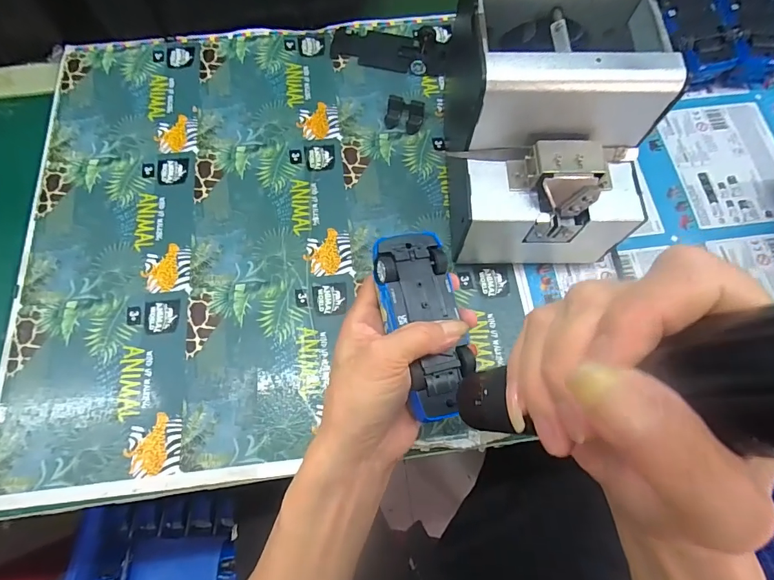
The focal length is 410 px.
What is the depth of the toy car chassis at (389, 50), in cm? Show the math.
Endpoints: (331, 42), (447, 53)
Real span ≈ 12.5 cm
Span in pixels = √((447 − 331)² + (53 − 42)²) = 117 px
Depth = focal length × real span ÷ span in pixels = 410 × 12.5 ÷ 117 = 43.8 cm
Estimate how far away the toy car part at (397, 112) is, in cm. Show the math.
Endpoints: (386, 110), (424, 119)
Real span ≈ 3.9 cm
Span in pixels = √((424 − 386)² + (119 − 110)²) = 39 px
Depth = focal length × real span ÷ span in pixels = 410 × 3.9 ÷ 39 = 41.0 cm
